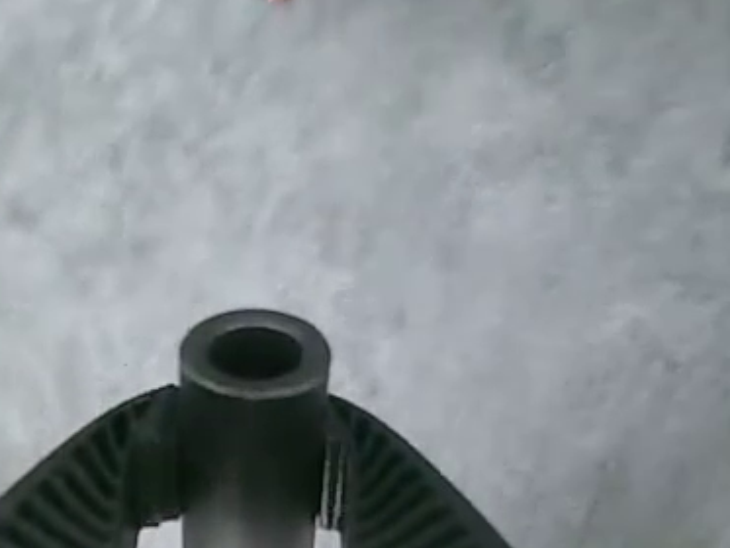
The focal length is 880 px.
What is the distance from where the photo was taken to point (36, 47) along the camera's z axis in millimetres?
220

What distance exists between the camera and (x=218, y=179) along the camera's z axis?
0.741 ft

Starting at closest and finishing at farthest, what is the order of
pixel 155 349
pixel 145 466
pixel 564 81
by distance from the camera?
1. pixel 145 466
2. pixel 564 81
3. pixel 155 349

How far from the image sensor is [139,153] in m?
0.225

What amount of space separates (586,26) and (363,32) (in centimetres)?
5.2

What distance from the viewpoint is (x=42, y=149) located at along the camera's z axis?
227mm

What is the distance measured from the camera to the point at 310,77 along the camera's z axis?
0.218 meters

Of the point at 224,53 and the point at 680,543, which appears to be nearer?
the point at 224,53

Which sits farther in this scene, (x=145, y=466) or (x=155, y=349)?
(x=155, y=349)

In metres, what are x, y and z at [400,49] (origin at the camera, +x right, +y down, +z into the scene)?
(0.008, -0.054, 0.215)

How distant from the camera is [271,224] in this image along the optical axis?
8.97 inches

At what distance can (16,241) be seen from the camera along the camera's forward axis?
234 mm

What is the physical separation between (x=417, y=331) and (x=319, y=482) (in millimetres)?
112

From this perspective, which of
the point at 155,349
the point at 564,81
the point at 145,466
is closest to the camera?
the point at 145,466

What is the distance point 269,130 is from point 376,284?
0.049 m

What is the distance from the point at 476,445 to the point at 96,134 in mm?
129

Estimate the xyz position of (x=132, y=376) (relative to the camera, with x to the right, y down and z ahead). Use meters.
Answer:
(-0.065, 0.029, 0.241)

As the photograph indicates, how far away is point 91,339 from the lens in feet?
0.785

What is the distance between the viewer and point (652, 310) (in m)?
0.227

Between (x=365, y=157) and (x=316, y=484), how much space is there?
11.6cm

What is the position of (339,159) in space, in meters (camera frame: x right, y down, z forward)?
(-0.006, -0.029, 0.223)
